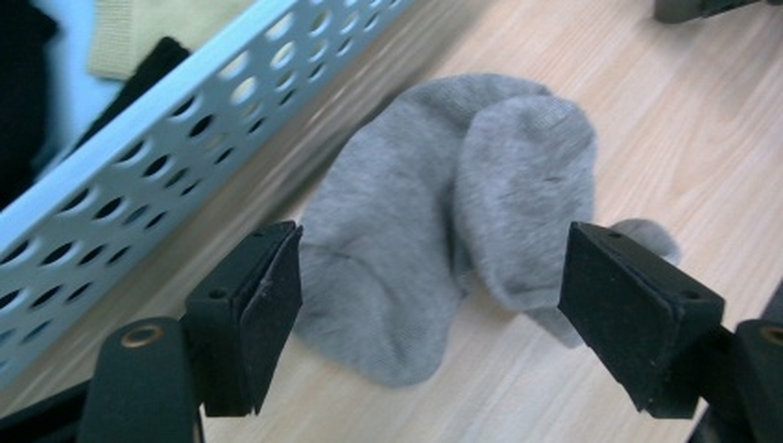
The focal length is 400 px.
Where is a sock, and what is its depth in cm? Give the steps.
Location: (381, 253)
Endpoints: (341, 363), (455, 79)
Size in the image = √((455 − 341)² + (363 − 79)²) = 306 px
Real size ≈ 11.6 cm
Distance from the camera = focal length × real size ÷ size in the image = 400 × 11.6 ÷ 306 = 15.2 cm
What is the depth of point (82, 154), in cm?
7.2
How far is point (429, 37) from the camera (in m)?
0.180
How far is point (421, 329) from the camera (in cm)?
14.9
